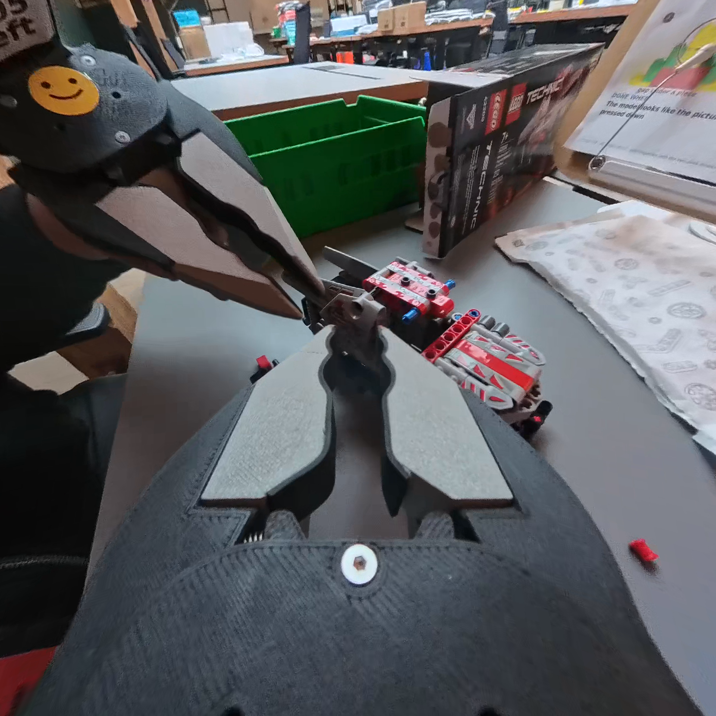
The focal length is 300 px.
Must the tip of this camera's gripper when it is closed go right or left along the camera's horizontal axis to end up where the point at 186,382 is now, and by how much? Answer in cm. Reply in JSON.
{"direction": "left", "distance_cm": 13.9}

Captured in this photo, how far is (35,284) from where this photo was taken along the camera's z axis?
0.709 feet

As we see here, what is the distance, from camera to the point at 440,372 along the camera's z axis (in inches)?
4.03

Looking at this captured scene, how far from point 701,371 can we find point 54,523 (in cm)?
46.7

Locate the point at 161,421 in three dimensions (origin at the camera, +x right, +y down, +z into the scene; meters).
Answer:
(-0.144, 0.047, 0.221)

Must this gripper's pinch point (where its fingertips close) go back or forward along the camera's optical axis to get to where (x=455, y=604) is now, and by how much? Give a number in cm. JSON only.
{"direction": "back", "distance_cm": 10.7}

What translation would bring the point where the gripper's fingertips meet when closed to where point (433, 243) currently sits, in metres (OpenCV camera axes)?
(0.083, -0.111, 0.176)

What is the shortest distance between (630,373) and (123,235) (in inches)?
12.57

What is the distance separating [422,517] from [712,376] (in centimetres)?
24.9

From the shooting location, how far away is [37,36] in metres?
0.130

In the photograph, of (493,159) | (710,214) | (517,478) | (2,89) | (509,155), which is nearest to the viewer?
(517,478)

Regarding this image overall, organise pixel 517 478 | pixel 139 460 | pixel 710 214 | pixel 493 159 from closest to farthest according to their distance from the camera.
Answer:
1. pixel 517 478
2. pixel 139 460
3. pixel 710 214
4. pixel 493 159

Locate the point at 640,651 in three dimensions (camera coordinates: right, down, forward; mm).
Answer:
(41, 43, 44)

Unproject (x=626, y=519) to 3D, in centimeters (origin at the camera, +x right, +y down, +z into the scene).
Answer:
(14.0, 8.4, 15.6)

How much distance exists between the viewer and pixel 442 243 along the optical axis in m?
0.324

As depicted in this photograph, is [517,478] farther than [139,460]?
No

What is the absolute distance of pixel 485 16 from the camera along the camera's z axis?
2444 millimetres

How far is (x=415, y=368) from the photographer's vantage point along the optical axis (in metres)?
0.104

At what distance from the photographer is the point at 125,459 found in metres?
0.202

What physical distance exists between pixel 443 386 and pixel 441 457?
28 mm

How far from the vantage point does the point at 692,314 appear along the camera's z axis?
0.223m

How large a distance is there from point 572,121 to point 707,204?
16.1 centimetres

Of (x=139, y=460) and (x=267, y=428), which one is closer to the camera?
(x=267, y=428)

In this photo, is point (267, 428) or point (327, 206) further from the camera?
point (327, 206)

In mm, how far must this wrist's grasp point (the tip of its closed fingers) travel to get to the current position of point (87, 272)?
213

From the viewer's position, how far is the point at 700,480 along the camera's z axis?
0.166 meters

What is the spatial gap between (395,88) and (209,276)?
0.868m
